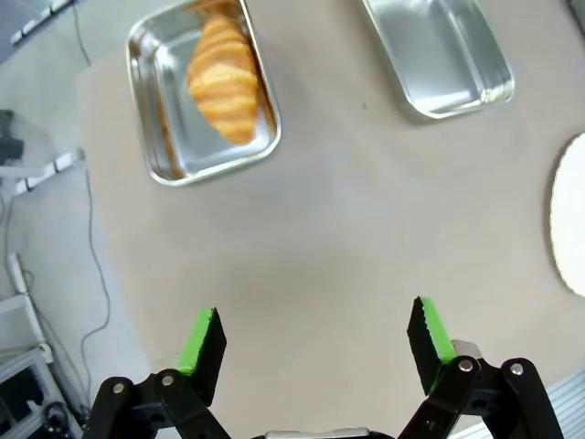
The point at (x=538, y=148) and the bread at (x=223, y=80) are 14.2 inches apart.
The depth of the bread at (x=223, y=80) is 11.0 inches.
The point at (x=29, y=273) sits 51.3 inches from the camera.
By my estimate, the point at (x=345, y=151) is 12.8 inches from the camera.
